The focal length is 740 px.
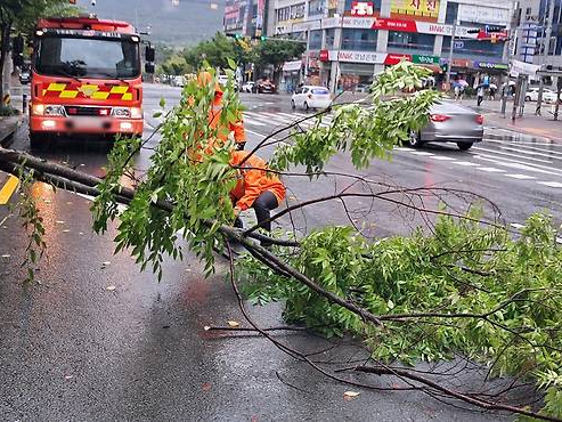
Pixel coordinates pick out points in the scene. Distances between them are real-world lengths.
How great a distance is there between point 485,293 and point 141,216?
235cm

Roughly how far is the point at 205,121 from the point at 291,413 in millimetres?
1883

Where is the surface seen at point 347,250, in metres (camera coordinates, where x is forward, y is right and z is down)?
(5.03, 0.45, 0.27)

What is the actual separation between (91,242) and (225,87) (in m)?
3.62

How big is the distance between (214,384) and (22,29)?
77.4 ft

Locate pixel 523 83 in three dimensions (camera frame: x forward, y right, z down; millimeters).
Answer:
(44165, 14561, -7623)

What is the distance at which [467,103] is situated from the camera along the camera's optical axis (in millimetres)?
61893

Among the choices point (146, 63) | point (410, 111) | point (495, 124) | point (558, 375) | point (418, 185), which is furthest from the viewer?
point (495, 124)

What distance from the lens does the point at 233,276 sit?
5127 millimetres

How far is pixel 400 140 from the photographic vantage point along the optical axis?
4667 mm

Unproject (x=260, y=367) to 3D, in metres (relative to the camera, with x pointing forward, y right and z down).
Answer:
(4.63, -0.13, 0.98)

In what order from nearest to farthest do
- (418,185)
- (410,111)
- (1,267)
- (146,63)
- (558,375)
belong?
(558,375)
(410,111)
(1,267)
(418,185)
(146,63)

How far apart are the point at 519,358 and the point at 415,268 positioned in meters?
1.41

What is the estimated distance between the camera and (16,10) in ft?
59.2

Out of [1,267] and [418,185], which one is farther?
[418,185]

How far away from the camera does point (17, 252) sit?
23.5ft

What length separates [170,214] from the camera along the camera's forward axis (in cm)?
491

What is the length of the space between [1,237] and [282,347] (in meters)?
4.26

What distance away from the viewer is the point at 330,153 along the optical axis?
16.3 feet

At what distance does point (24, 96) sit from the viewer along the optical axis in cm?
2641

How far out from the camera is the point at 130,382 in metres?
4.35

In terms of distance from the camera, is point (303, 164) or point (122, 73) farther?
point (122, 73)

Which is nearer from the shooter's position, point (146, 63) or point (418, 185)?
point (418, 185)
